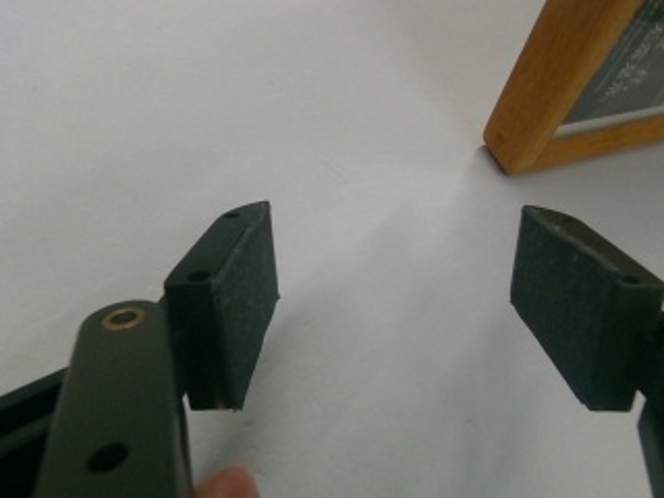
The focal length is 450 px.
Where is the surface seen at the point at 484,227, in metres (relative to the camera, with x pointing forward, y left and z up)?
(0.155, -0.054, 0.008)

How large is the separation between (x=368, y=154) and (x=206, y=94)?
6.3cm

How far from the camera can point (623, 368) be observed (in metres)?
0.074

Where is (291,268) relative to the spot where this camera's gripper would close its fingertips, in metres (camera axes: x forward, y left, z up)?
(0.029, 0.025, -0.010)

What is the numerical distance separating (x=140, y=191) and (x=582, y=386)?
0.422 feet

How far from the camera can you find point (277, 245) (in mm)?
139

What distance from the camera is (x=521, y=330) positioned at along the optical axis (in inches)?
5.36

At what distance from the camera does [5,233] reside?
12.8 cm

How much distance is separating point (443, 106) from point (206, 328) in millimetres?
148

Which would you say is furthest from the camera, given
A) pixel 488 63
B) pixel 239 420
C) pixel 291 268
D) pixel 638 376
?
pixel 488 63

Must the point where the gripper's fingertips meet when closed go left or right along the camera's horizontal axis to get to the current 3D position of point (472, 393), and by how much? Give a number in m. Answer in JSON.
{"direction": "right", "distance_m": 0.027}

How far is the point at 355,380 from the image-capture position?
0.397ft

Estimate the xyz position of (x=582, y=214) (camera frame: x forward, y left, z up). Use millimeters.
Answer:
(165, -96, 13)

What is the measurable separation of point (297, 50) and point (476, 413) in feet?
0.503

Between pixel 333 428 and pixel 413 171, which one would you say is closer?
pixel 333 428

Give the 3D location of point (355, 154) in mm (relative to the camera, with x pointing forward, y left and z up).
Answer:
(163, -9, 34)

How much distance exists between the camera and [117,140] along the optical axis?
150 millimetres

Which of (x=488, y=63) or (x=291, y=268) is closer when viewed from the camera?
(x=291, y=268)

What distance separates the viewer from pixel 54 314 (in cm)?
11.9

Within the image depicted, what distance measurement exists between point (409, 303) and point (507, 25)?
16.9 centimetres

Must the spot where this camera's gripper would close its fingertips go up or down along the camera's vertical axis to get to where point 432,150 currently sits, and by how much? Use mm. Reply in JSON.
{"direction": "up", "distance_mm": 33}

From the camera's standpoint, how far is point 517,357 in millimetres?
131

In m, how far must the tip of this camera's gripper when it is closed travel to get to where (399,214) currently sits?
0.047

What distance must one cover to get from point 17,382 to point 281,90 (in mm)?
125

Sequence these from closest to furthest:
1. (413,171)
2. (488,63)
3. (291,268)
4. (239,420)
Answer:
(239,420)
(291,268)
(413,171)
(488,63)

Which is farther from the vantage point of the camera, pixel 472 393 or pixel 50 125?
pixel 50 125

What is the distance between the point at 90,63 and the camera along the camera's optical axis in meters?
0.166
